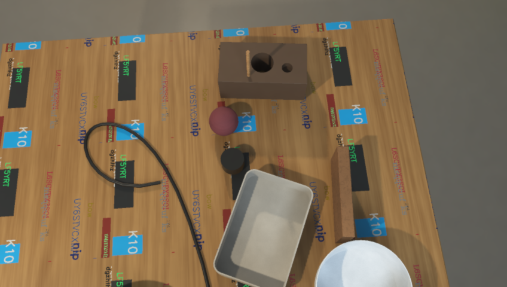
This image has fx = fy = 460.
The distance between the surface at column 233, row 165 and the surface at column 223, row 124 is 6.0 centimetres.
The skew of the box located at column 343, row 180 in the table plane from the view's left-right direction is 90°.
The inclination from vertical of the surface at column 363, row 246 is 7°.
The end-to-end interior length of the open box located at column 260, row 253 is 14.3 centimetres.
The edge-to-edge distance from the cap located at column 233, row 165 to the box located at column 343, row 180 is 12.5 centimetres.
